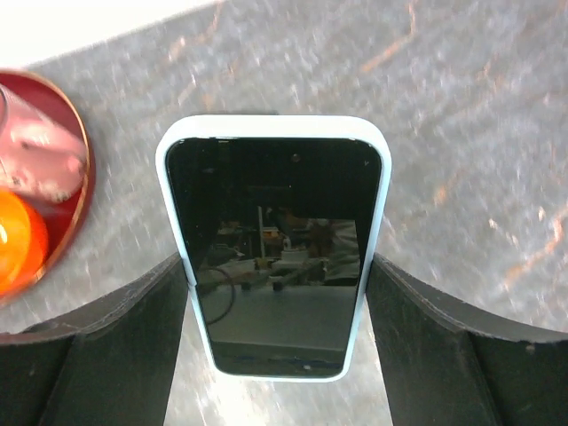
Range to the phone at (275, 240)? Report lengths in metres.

0.132 meters

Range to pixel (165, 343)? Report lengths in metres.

0.115 meters

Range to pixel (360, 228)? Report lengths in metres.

0.127 meters

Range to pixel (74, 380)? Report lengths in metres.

0.064 meters

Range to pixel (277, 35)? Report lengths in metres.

0.424 meters

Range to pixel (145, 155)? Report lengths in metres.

0.404 meters

